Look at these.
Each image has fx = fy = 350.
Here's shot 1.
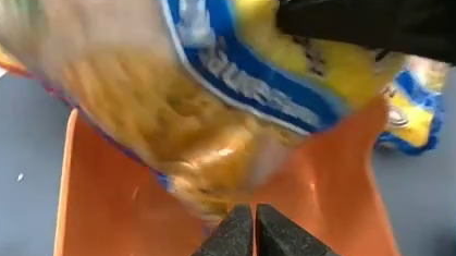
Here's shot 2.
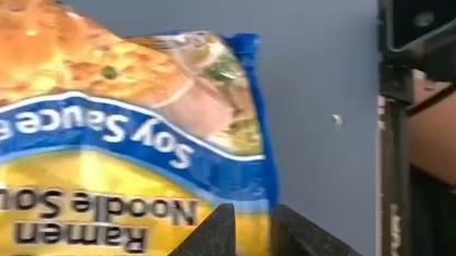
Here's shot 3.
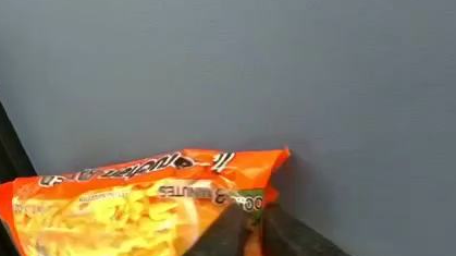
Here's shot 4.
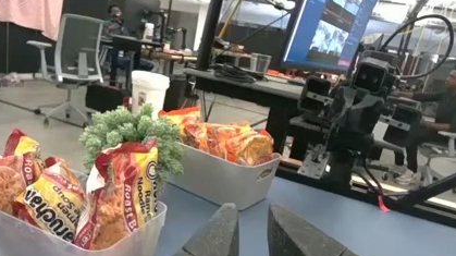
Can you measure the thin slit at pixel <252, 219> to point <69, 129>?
338 cm
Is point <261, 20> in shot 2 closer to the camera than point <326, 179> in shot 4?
yes
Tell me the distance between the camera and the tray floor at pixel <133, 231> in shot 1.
19 cm
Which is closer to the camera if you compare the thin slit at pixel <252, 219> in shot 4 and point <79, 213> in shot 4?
point <79, 213> in shot 4
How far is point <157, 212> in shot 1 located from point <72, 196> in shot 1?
8 cm
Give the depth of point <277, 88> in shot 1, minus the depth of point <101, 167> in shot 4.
-19 cm
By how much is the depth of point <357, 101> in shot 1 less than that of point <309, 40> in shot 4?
97 cm
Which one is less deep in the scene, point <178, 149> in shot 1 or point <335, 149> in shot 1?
point <178, 149> in shot 1
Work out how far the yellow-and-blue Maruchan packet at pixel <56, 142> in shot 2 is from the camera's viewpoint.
10 cm
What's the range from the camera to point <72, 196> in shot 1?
13 cm
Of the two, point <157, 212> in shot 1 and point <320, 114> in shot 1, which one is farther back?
point <157, 212> in shot 1
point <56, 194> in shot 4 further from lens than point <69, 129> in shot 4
no
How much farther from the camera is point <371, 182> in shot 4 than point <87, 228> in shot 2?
62 cm
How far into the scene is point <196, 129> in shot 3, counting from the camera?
13 cm
